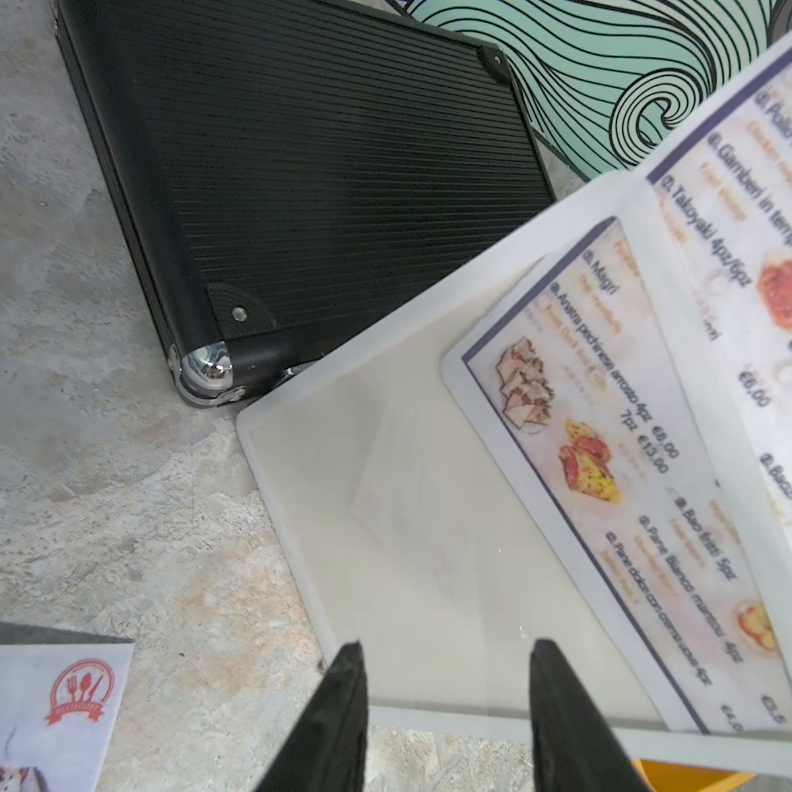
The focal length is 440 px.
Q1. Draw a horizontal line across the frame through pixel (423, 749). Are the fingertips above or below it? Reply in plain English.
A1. In the frame, the fingertips are above pixel (423, 749).

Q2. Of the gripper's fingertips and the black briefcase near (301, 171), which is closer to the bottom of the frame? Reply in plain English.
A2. The gripper's fingertips are closer to the bottom edge than the black briefcase near (301, 171).

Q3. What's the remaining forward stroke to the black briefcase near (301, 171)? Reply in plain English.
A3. The approach-axis offset between the TCP and the black briefcase near (301, 171) is 20.1 cm.

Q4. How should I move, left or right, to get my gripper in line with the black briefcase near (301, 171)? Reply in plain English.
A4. The black briefcase near (301, 171) lies to the gripper's left.

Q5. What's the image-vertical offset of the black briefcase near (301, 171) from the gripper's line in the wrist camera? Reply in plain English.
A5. In the gripper frame, the black briefcase near (301, 171)'s up/down displacement from the approach line is 8.4 cm up.

